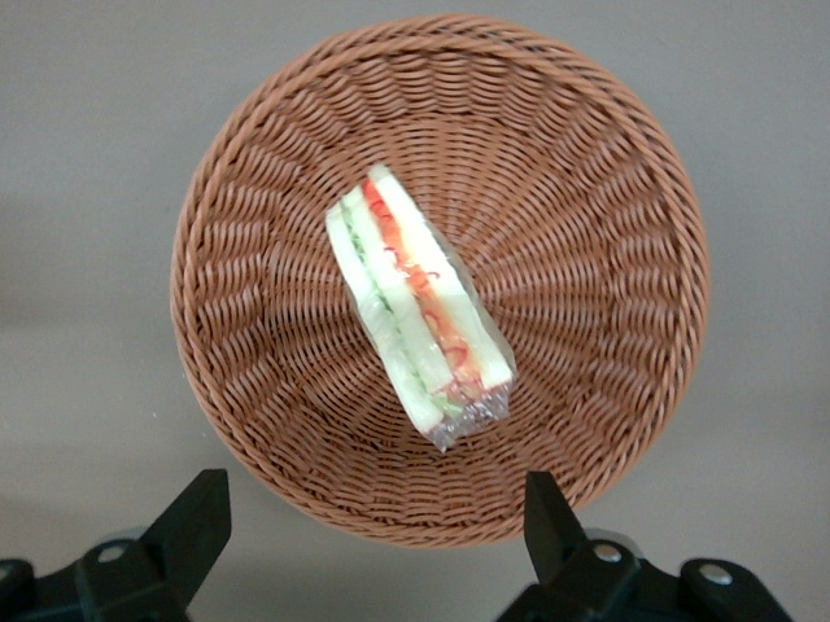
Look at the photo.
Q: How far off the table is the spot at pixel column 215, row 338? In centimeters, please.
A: approximately 4.2 centimetres
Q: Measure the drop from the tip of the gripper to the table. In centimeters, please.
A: approximately 17.5 centimetres
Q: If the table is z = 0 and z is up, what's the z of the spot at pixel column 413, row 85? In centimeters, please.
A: approximately 3.2 centimetres
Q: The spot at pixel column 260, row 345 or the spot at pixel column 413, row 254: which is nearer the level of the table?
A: the spot at pixel column 260, row 345
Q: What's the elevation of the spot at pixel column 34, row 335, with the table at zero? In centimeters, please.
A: approximately 0.0 centimetres
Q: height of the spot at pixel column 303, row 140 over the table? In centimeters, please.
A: approximately 2.8 centimetres
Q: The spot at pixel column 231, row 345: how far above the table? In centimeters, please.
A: approximately 3.3 centimetres
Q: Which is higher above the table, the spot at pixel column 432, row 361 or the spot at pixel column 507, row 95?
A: the spot at pixel column 432, row 361
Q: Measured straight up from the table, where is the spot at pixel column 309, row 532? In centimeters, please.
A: approximately 0.0 centimetres
